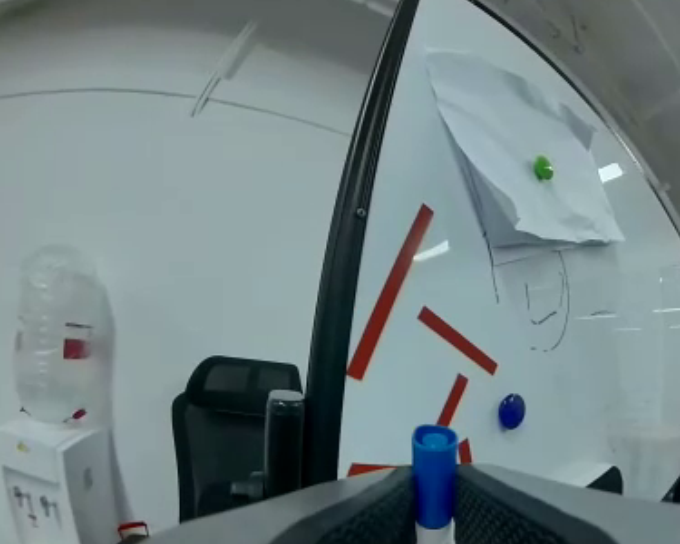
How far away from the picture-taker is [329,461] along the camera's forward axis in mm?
133

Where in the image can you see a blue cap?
[434,481]

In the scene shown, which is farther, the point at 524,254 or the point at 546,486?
the point at 524,254

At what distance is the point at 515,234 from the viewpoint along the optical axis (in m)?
0.189

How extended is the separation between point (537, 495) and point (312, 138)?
55.32 inches

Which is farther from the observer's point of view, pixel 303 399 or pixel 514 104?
pixel 514 104

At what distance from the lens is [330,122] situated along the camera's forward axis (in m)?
1.317

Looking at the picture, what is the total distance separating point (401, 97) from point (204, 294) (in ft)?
3.155

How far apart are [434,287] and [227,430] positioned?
2.794ft

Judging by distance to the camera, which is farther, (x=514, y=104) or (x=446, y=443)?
(x=514, y=104)

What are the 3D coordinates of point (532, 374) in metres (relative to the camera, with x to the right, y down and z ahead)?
(0.163, 0.085, 0.184)

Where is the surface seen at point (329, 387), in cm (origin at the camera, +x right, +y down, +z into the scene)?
(-0.8, 6.2, 14.5)

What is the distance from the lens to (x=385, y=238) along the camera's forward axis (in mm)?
179

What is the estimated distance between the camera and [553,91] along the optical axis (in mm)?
309

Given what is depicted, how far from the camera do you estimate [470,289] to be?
7.38 inches

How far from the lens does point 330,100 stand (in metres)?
1.355

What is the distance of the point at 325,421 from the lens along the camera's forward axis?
0.455 ft

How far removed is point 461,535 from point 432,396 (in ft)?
0.307
